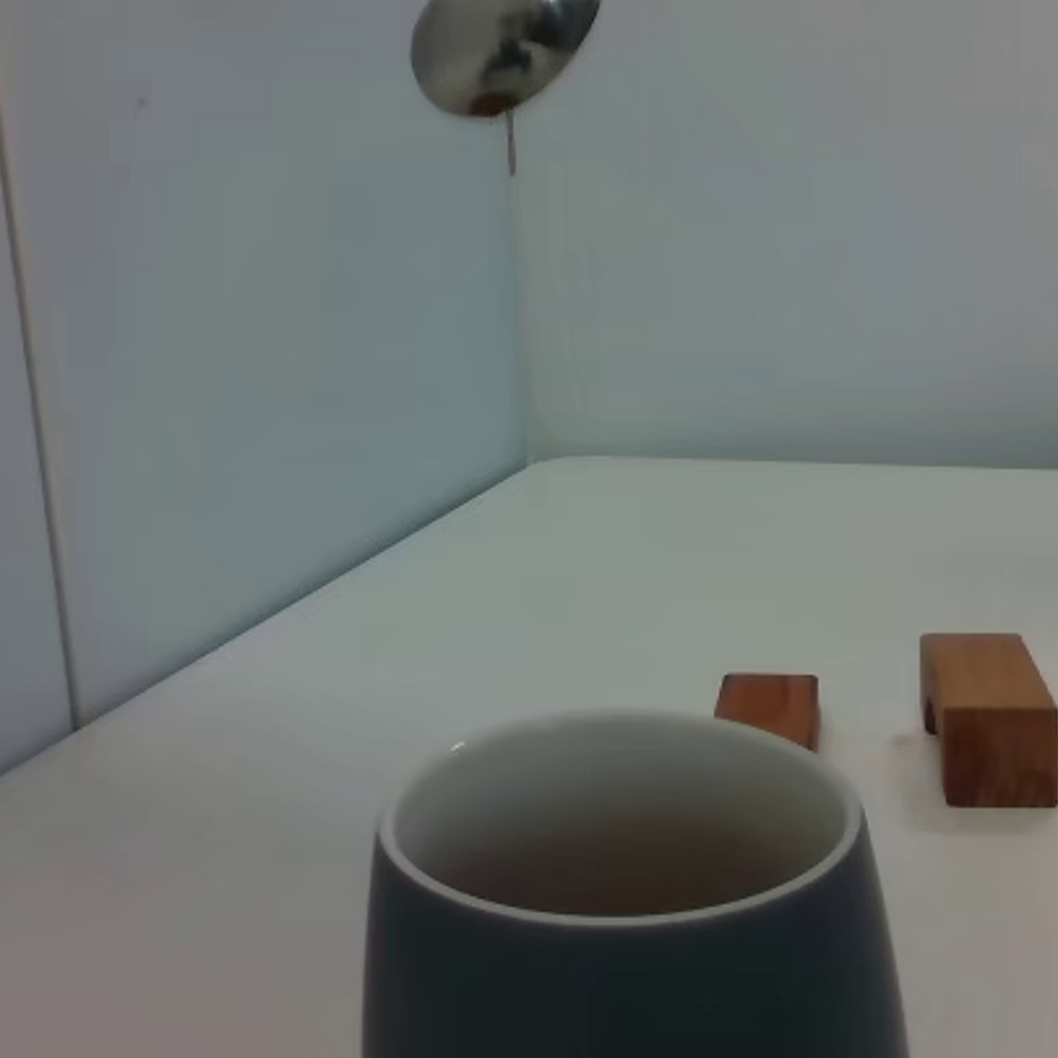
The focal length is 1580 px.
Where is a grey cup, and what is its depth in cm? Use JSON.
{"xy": [543, 936], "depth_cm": 22.8}
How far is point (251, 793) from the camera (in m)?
0.494
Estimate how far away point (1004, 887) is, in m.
0.398
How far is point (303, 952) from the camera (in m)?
0.399
